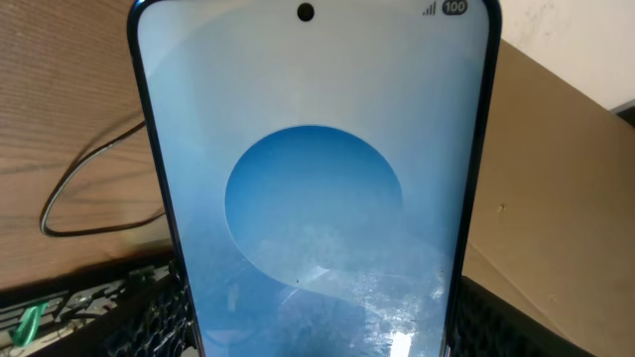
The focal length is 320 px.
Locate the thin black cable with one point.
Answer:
(70,172)

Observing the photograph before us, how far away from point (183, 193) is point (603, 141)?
88.2 centimetres

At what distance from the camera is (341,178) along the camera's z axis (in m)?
0.078

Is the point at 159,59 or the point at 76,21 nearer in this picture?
the point at 159,59

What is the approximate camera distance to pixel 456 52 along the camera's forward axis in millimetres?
67

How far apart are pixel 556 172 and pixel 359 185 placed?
0.827 meters

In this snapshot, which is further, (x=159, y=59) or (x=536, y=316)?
(x=536, y=316)

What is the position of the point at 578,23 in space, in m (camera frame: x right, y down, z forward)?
(0.444, -0.267, 0.547)

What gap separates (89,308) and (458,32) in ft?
1.923

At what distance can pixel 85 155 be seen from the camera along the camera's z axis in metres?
0.305

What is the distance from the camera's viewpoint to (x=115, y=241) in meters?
0.442

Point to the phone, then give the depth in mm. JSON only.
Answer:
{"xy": [313, 188], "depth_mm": 80}

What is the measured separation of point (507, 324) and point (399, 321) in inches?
1.23

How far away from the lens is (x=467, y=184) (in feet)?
0.253

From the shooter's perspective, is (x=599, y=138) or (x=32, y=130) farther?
(x=599, y=138)

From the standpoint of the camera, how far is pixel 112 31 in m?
0.240

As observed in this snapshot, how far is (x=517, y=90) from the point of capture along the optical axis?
0.763 meters

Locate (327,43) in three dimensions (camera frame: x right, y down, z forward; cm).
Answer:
(0.2, -2.9, 6.8)

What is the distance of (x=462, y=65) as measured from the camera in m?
0.067
